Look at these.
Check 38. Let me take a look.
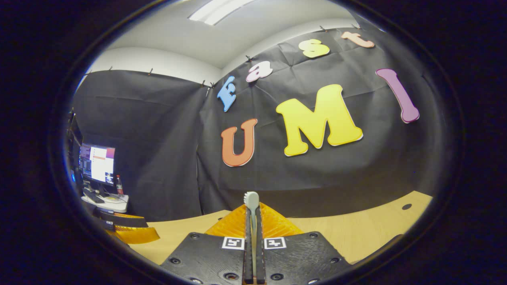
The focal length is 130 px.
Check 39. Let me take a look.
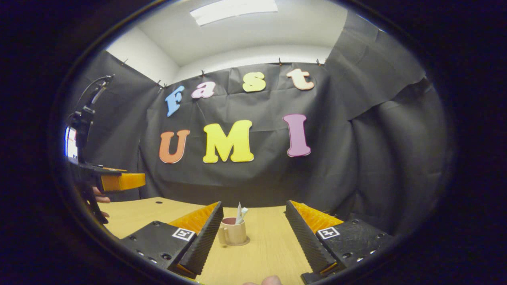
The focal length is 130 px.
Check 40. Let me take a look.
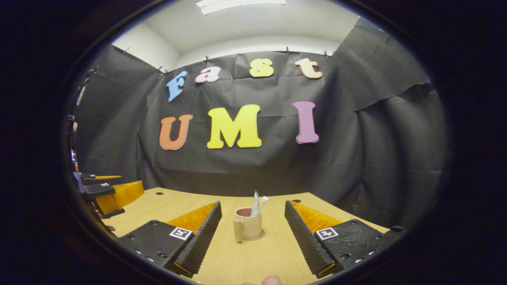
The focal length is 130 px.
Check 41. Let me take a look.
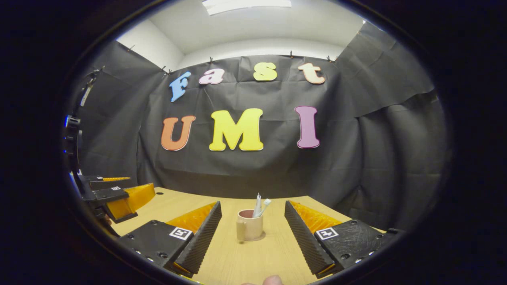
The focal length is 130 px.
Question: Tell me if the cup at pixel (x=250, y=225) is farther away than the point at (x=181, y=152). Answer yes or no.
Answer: no

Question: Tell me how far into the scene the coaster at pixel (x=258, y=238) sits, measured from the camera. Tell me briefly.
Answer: Maybe 0.289 metres.

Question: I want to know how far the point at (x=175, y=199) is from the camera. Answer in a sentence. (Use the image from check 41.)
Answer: I'd estimate 0.578 metres.

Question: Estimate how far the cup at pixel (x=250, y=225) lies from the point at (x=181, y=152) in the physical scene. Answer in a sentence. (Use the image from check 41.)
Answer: That's roughly 0.735 metres.

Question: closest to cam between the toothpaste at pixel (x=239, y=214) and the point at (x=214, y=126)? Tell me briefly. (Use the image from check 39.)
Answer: The toothpaste at pixel (x=239, y=214), by the look of it.

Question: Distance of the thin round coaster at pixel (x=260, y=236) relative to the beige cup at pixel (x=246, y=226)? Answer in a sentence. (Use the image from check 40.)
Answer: I'd say 0.076 metres.

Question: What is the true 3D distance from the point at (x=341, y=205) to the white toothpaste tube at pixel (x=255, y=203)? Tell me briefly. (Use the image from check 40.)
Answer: About 0.731 metres apart.

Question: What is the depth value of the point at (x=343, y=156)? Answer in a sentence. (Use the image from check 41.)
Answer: The camera is 0.693 metres from the point at (x=343, y=156).

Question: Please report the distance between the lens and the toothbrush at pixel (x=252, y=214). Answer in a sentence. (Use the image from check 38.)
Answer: It's 0.117 metres away.

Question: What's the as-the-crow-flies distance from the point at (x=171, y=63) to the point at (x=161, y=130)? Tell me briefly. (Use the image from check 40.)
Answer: Approximately 1.559 metres.

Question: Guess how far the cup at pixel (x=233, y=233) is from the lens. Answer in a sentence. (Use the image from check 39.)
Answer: The cup at pixel (x=233, y=233) sits about 0.288 metres away.

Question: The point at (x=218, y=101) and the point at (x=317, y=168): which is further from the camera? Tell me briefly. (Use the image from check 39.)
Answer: Probably the point at (x=218, y=101).

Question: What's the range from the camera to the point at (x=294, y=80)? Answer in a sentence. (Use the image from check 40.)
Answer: The camera is 0.866 metres from the point at (x=294, y=80).

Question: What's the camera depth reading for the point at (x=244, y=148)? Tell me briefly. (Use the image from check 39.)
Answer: 0.804 metres, roughly.

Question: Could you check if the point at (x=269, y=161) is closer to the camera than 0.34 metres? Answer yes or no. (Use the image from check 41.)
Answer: no

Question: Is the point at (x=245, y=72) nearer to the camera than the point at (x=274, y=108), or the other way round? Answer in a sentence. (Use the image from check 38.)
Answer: That would be the point at (x=274, y=108).

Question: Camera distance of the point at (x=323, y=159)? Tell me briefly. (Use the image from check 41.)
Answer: Somewhere near 0.723 metres.

